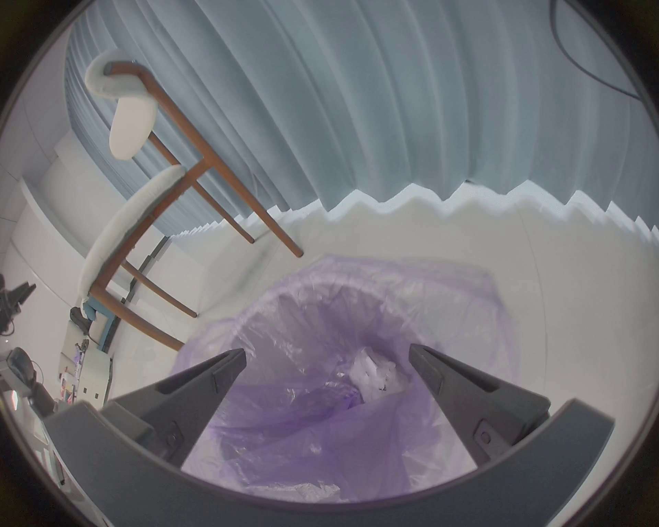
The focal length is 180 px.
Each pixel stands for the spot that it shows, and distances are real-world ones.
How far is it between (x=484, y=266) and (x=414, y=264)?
0.167 m

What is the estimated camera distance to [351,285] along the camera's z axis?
0.526 feet

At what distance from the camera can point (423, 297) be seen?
0.346 m

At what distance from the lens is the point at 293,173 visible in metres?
0.612

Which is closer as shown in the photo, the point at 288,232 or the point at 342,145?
the point at 342,145

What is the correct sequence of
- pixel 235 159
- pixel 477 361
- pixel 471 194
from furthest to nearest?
pixel 235 159 → pixel 471 194 → pixel 477 361

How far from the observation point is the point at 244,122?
1.484 feet

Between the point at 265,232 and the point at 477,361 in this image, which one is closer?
the point at 477,361

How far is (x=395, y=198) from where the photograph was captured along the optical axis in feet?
1.795

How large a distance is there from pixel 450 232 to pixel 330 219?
40.6cm

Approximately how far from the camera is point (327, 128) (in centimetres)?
47.0

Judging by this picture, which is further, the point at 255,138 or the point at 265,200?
the point at 265,200

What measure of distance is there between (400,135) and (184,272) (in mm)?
1447

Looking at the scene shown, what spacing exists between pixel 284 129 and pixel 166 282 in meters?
1.546

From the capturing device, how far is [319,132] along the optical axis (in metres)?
0.468

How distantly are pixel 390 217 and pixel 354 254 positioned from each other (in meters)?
0.173

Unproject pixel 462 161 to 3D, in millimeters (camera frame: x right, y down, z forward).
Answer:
(361, -280, 365)

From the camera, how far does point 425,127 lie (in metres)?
0.326

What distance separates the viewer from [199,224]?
136.1cm

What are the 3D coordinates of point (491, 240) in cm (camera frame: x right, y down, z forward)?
(40.0, -6.1, 33.6)

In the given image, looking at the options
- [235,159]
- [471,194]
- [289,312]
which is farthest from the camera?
[235,159]

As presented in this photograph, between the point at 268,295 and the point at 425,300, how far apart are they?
31.3cm

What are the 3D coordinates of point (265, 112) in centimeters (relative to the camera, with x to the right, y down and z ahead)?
(-20.7, -49.8, 44.9)
